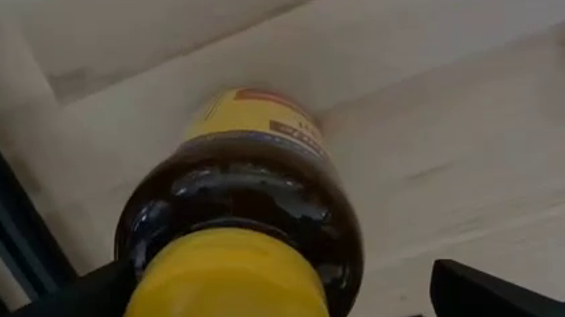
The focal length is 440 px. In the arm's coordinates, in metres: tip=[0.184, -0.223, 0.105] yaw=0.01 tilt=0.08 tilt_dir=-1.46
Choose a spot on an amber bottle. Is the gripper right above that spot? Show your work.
Amber bottle: pixel (240, 215)
Going straight down, the gripper lands at: (290, 281)
Gap right in the image ≈ -0.013 m
Gap up in the image ≈ 0.017 m
Image right, in the arm's axes = (cos(yaw), sin(yaw)) = (cos(0.01), sin(0.01)) = (1.000, 0.010)
Image up, in the arm's axes = (-sin(yaw), cos(yaw)) = (-0.010, 1.000)
Move = gap right · image right + gap up · image up = -0.013 · (1.000, 0.010) + 0.017 · (-0.010, 1.000) = (-0.013, 0.017) m
Goal = tip + move = (0.184, -0.223) + (-0.013, 0.017) = (0.171, -0.206) m
Distance to move = √((-0.013)² + 0.017²) = 0.021 m
Lined up (within 0.02 m)? 0.021 ≥ 0.02, so no
